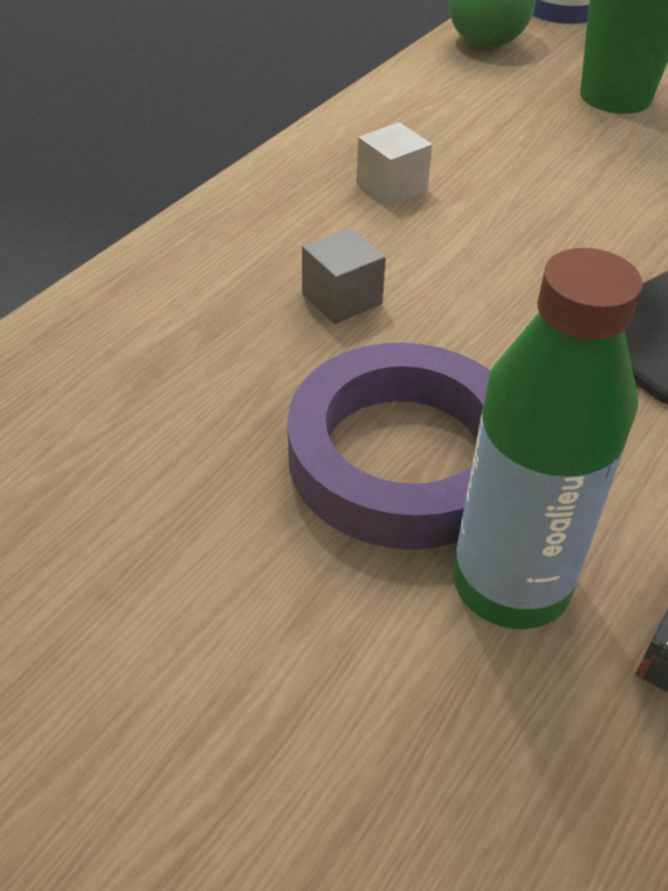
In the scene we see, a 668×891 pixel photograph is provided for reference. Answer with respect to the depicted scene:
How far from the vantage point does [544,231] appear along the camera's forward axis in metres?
0.59

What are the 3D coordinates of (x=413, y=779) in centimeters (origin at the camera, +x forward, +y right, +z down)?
(35.2, 2.9, 12.2)

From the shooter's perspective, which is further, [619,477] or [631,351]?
[631,351]

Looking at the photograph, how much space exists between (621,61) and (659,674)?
1.536 ft

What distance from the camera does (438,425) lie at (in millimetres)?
477

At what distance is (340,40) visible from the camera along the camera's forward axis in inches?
92.13

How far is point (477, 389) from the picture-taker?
460 millimetres

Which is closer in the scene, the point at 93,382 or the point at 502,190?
the point at 93,382

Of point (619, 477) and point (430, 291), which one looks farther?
point (430, 291)

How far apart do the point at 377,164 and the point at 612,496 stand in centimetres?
27.1

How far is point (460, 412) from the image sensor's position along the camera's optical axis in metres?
0.47

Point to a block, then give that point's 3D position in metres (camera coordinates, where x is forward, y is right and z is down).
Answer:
(393,164), at (0.589, 0.037, -0.173)

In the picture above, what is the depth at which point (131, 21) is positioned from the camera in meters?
2.39

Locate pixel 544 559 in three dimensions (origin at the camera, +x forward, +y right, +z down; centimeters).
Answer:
(36.1, 7.9, 4.3)

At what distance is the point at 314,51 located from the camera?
2.29 metres

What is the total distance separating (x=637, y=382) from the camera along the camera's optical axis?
1.631 ft

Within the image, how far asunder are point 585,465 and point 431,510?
9.7 cm
